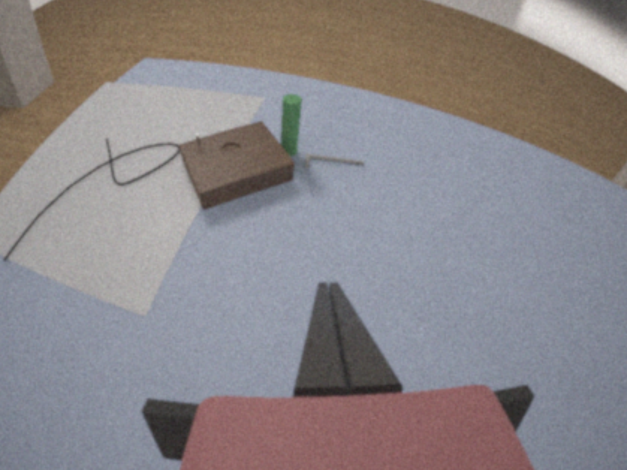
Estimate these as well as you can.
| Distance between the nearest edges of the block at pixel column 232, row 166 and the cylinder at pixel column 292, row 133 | 9 mm |
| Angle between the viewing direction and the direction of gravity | 37 deg |
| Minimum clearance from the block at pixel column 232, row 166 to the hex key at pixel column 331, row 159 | 20 mm |
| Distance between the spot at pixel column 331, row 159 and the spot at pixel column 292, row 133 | 64 mm |
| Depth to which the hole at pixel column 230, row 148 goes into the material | 4 mm |
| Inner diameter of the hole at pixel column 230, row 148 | 26 mm |
